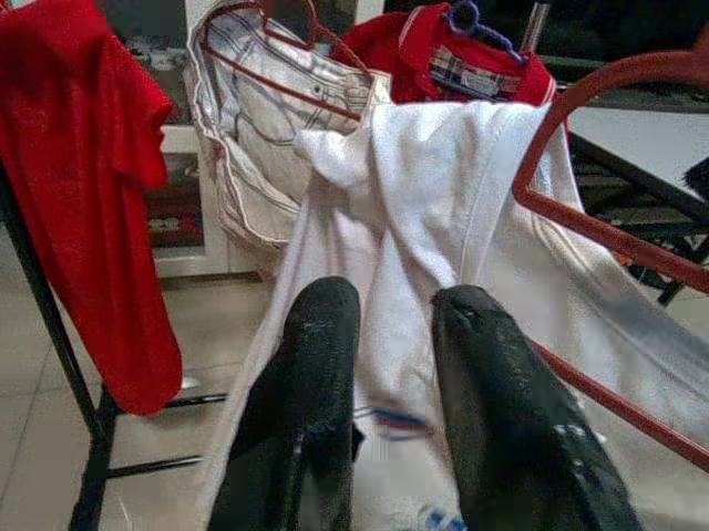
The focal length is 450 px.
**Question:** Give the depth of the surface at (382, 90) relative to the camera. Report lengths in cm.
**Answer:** 52.2 centimeters

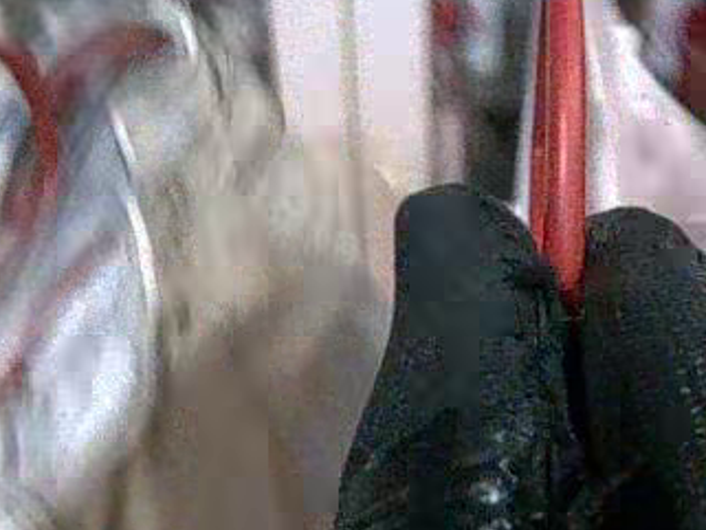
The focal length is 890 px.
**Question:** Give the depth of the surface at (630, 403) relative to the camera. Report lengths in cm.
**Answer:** 6.5 centimeters

